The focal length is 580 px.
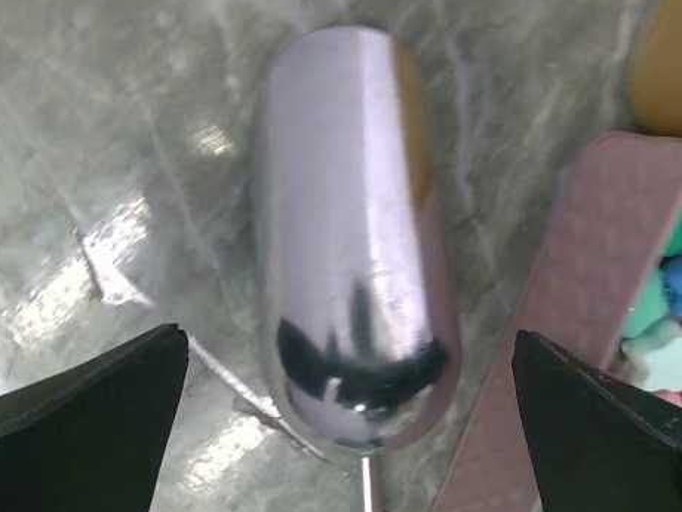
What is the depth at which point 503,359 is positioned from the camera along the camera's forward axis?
0.599ft

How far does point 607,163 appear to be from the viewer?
158mm

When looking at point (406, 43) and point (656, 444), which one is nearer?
point (656, 444)

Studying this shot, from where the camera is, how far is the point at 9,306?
0.553 feet

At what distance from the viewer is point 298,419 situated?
0.524 ft

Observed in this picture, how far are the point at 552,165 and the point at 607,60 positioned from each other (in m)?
0.034

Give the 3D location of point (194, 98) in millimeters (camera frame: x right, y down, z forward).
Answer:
(-39, -42, 159)

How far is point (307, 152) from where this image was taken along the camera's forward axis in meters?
0.154

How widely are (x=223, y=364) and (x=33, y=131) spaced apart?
83mm

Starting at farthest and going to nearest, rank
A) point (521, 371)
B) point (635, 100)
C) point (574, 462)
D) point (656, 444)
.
point (635, 100), point (521, 371), point (574, 462), point (656, 444)

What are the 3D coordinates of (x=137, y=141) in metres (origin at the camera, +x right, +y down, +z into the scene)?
(-0.055, -0.031, 0.161)

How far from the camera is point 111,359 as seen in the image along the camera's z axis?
116mm

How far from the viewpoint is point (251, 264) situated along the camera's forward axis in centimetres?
17.2

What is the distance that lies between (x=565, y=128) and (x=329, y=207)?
0.077 metres

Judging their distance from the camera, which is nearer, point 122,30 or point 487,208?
point 122,30

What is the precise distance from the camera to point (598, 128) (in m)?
0.171

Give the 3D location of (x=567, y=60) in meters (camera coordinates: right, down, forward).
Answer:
(0.065, -0.057, 0.165)

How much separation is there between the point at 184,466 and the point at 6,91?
0.394 ft

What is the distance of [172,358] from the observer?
14.1 cm

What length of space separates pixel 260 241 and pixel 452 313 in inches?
2.24

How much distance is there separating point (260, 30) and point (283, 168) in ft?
0.121

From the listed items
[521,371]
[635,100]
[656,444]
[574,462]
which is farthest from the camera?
[635,100]

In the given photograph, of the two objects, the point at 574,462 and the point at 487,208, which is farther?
the point at 487,208
